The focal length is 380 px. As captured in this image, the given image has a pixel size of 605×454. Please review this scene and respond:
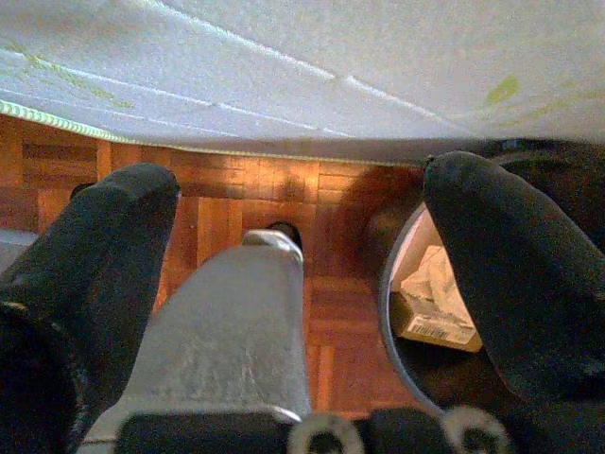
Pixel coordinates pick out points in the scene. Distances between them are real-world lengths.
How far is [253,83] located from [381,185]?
0.43m

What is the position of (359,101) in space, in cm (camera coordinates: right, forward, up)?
(3.8, 25.6, 8.2)

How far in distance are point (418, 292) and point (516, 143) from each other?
218 millimetres

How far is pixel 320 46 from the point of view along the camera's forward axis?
0.17m

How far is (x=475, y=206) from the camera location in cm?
8.0

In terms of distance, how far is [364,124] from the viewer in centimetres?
32.7

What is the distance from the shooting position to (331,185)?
2.065ft

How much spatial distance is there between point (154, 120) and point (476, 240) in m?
0.34

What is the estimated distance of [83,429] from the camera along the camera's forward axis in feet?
0.20

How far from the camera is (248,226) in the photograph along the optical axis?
641 millimetres

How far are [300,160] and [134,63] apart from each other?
43.0cm

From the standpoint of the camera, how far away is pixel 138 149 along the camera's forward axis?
0.63m

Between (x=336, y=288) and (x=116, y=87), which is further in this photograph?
(x=336, y=288)

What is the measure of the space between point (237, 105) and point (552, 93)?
20.4cm

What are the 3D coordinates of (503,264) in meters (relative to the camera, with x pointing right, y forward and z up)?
(0.038, 0.072, -0.008)

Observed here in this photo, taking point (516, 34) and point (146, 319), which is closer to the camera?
point (146, 319)

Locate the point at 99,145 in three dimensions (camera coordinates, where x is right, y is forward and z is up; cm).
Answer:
(-33.4, 62.6, 12.8)

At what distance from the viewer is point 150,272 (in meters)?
0.08

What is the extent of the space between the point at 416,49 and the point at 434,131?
185mm

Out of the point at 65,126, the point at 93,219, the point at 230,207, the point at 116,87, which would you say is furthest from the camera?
the point at 230,207

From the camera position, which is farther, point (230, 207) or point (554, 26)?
point (230, 207)

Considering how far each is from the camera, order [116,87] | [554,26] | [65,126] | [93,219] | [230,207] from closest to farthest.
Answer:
1. [93,219]
2. [554,26]
3. [116,87]
4. [65,126]
5. [230,207]

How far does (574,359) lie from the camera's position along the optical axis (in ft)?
0.19
